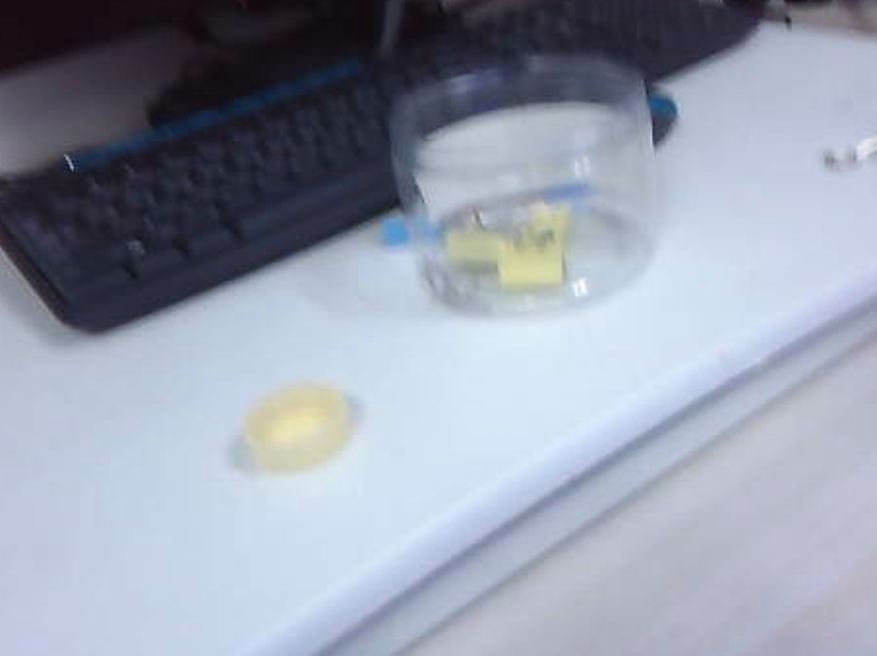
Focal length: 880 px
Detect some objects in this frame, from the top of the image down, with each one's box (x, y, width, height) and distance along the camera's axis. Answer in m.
clear plastic container: [391, 56, 261, 256], 0.303 m
yellow cube: [523, 203, 48, 45], 0.312 m
yellow cube: [445, 228, 60, 37], 0.324 m
yellow cube: [498, 242, 67, 46], 0.321 m
yellow tape roll: [244, 385, 108, 87], 0.290 m

